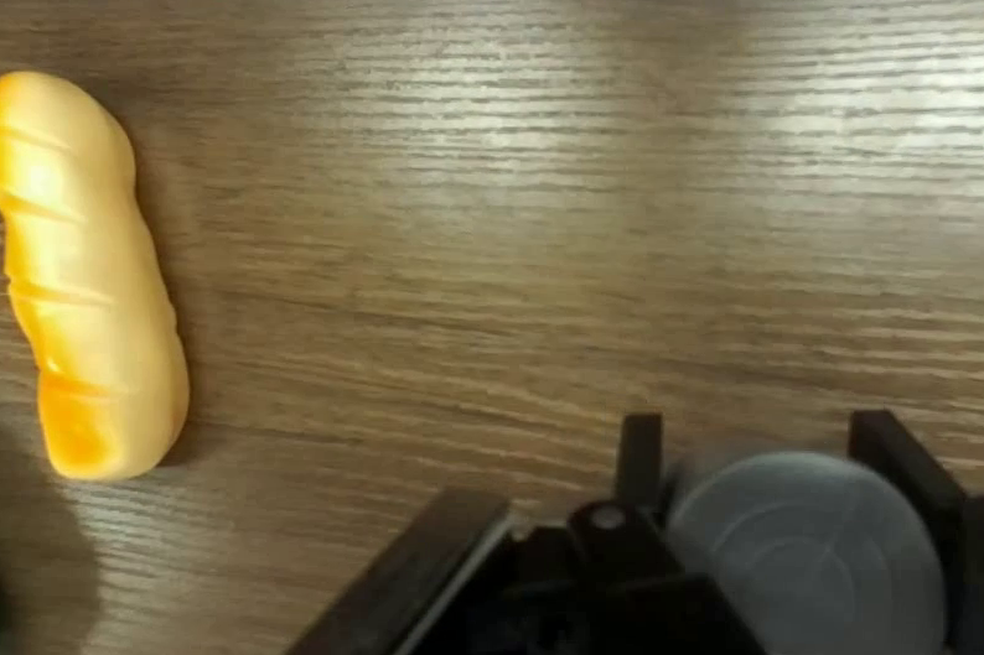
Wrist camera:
Q1. Depth reading at the yellow bread stick near (91, 303)?
A1. 21.8 centimetres

Q2. What is the length of the yellow bread stick near (91, 303) at its widest or tallest, whichever is longer?
A2. 10.1 centimetres

